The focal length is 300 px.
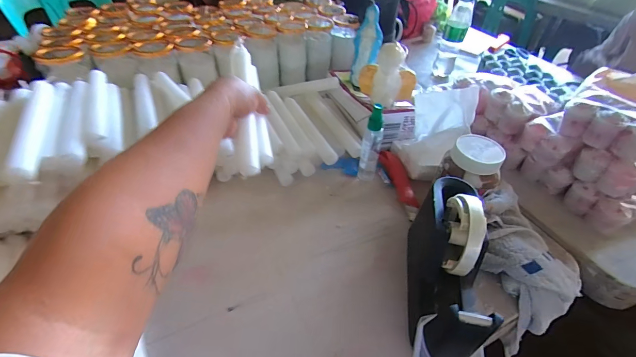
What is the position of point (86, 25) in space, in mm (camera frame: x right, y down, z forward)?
(-514, -342, 669)

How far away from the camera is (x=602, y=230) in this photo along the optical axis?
44.8 cm

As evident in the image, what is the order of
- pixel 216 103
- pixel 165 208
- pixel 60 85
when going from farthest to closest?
1. pixel 60 85
2. pixel 216 103
3. pixel 165 208

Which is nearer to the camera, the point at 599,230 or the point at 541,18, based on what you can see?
the point at 599,230

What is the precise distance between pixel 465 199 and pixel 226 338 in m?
0.30

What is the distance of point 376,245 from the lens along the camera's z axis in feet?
1.35

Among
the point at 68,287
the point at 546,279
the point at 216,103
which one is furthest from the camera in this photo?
the point at 546,279

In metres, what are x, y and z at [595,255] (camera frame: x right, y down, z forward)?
(0.393, 0.108, 0.425)

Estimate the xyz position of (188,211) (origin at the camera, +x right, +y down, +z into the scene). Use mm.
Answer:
(-102, 26, 237)

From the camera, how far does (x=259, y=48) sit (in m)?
0.65

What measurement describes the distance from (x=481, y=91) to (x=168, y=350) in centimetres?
63.7

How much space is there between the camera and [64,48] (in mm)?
546

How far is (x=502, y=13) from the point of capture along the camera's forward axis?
6.468 ft

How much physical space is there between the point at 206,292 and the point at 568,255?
0.49 m

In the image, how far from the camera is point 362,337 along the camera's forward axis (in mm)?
341

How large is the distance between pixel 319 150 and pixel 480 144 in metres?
0.23

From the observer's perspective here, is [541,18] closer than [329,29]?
No

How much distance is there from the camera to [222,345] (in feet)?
1.07

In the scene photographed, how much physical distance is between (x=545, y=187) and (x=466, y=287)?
30.0cm

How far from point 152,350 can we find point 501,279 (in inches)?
16.23

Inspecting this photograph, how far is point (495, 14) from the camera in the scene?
200.7cm

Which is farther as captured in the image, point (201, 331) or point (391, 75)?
point (391, 75)

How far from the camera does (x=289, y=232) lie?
0.43 m
